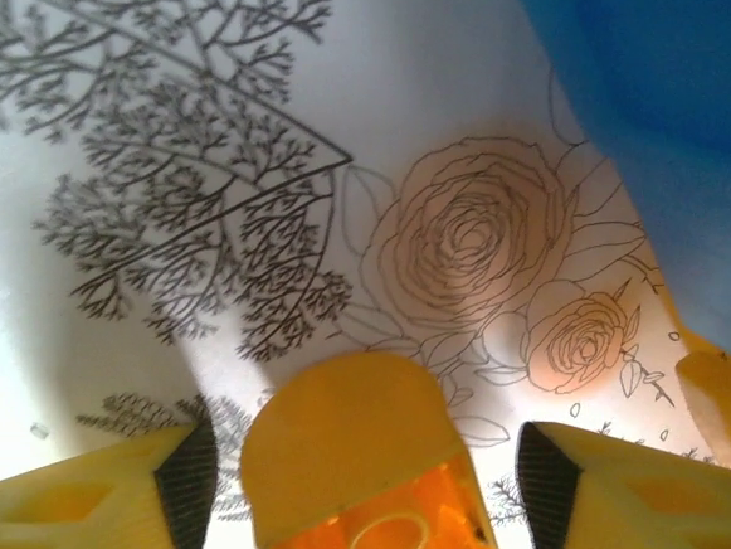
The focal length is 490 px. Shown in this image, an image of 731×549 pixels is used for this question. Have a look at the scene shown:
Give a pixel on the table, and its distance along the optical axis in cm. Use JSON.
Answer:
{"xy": [201, 90], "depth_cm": 6.7}

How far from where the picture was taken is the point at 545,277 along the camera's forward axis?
10.0 centimetres

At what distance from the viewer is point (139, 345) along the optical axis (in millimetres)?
81

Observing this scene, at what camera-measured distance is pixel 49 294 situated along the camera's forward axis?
7.3 cm

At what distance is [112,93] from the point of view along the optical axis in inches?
2.53

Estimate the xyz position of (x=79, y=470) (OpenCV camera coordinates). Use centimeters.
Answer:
(-4.2, 2.9, 7.2)

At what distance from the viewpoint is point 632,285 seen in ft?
0.356

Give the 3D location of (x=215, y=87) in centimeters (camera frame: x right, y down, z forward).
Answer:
(-2.1, -2.6, 6.7)

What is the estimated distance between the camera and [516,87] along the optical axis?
80mm

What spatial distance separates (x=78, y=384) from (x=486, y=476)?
0.095 metres

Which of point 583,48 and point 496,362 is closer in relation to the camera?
point 583,48

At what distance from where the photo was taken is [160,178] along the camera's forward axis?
0.071 meters

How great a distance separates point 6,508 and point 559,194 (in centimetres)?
9.9

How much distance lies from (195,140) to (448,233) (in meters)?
0.045

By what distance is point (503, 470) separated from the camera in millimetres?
124

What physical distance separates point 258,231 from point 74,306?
0.031 meters

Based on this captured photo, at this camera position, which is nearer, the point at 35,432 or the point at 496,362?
the point at 35,432

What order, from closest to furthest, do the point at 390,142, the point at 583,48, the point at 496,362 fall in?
the point at 583,48 < the point at 390,142 < the point at 496,362
